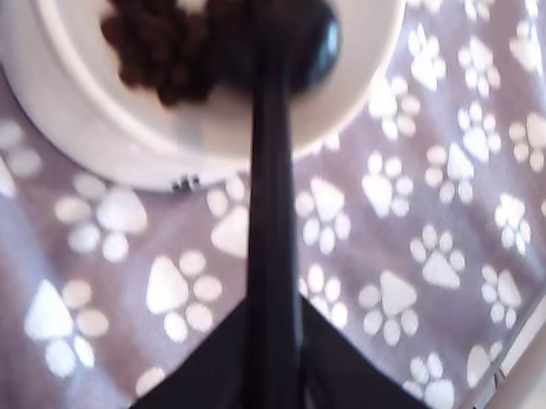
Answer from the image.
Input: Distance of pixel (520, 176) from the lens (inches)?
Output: About 13.7 in from the camera.
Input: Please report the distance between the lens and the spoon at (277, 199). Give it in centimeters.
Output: Around 12.1 cm.
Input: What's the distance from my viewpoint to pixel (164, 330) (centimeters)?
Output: Pixel (164, 330) sits about 22.6 cm away.
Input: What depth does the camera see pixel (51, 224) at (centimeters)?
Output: Somewhere near 21.0 cm.
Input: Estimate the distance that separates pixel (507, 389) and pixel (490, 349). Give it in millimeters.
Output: About 21 mm, straight-line.
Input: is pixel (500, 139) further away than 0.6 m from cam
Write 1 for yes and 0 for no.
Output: 0
